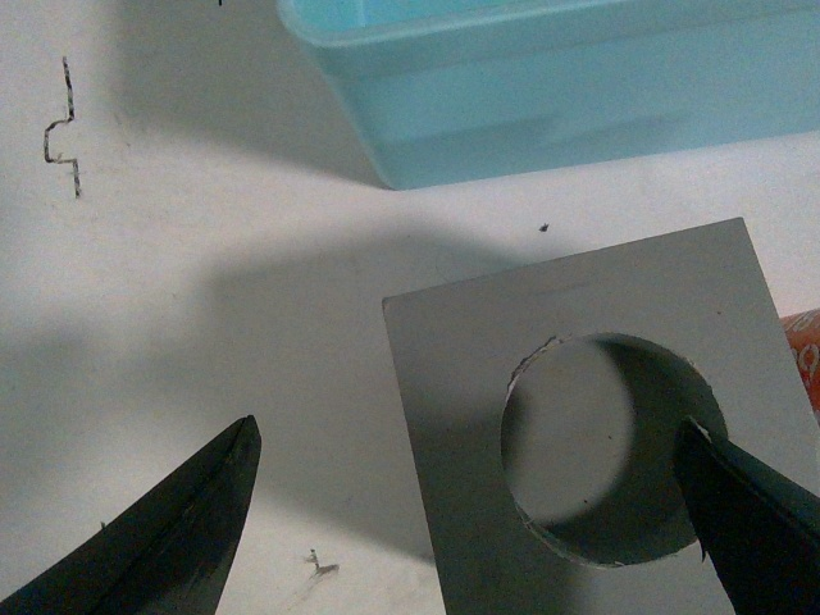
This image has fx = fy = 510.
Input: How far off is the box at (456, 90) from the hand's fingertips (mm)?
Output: It's 89 mm.
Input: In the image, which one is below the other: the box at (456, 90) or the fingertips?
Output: In the image, the fingertips are below the box at (456, 90).
